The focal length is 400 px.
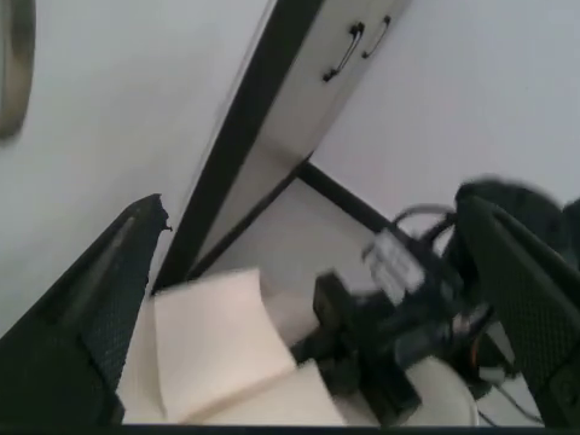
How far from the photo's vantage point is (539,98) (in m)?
1.330

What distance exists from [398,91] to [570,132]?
672 millimetres

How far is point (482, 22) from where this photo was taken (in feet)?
4.012

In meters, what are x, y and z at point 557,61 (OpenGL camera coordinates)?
(0.874, 0.512, -1.294)

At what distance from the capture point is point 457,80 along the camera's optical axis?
1.249 meters

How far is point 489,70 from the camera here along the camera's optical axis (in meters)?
1.279

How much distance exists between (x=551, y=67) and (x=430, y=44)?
1.482ft

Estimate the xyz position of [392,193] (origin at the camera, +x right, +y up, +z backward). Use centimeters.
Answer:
(35.0, 8.1, -136.6)

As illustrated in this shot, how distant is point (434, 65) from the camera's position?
47.52 inches

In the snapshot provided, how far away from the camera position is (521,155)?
141.9cm

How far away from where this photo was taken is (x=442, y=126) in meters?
1.285

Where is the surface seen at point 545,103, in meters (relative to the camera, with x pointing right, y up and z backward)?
(0.863, 0.386, -1.338)

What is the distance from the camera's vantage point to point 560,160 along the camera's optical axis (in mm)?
1401

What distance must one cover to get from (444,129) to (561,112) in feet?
1.420

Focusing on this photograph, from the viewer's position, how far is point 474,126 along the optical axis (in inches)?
52.48
